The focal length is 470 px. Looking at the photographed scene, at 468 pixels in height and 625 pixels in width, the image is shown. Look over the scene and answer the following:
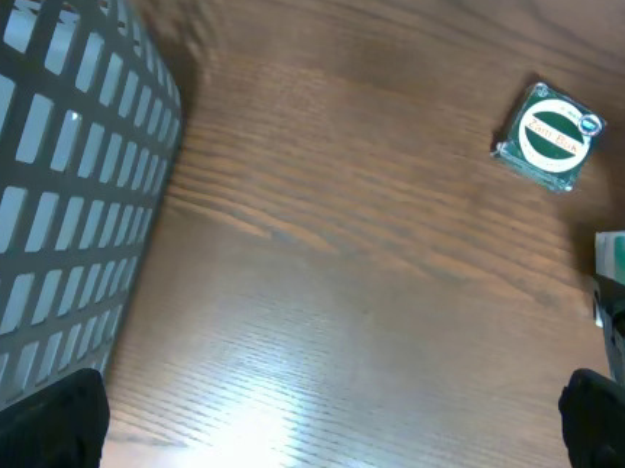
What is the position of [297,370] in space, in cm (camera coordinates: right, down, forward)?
(-1.1, 11.0, 38.0)

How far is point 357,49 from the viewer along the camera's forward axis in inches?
15.23

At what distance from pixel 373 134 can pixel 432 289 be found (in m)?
0.14

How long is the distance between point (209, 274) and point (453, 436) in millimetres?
235

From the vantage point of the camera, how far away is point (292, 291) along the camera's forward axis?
382 mm

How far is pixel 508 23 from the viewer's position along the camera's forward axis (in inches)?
14.97

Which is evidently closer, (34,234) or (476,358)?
(34,234)

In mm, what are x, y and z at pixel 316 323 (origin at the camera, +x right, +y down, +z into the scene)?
(4, 72, 380)

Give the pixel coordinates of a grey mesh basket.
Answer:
(7, 187)

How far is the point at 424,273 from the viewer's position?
37.7 centimetres

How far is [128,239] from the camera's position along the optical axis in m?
0.33

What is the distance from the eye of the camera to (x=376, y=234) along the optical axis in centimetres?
38.0

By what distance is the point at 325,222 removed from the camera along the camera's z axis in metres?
0.38

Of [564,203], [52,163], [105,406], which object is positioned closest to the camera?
[105,406]

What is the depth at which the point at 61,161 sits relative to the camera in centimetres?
21.3

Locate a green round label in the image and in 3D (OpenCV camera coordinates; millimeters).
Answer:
(548, 136), at (181, -74, 352)

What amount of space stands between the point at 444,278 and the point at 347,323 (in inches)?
3.39

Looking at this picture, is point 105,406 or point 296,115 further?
point 296,115

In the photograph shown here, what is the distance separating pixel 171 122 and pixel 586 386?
32.4 cm
